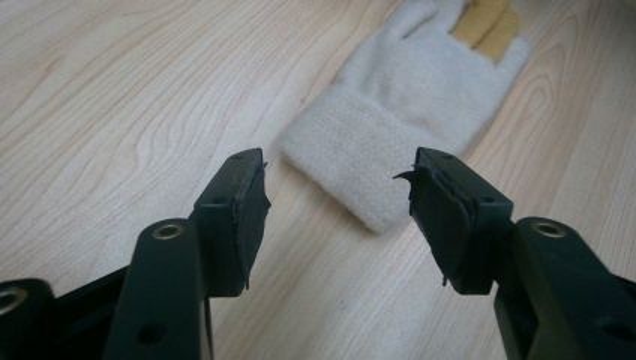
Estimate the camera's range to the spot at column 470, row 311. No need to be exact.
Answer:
About 16 centimeters.
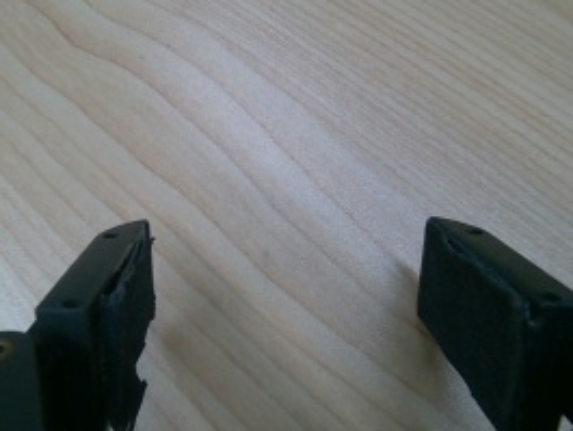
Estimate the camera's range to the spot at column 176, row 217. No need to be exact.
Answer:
About 12 centimeters.
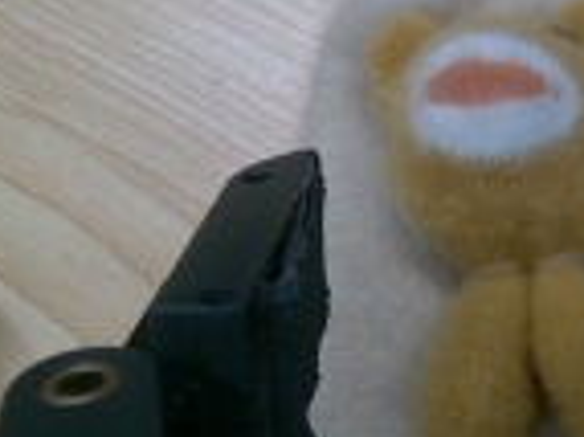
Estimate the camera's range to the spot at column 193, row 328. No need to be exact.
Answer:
About 7 centimeters.
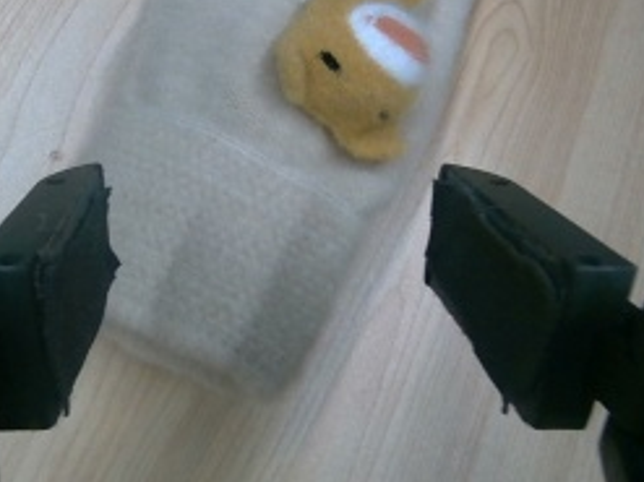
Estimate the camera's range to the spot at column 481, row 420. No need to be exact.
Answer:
About 18 centimeters.
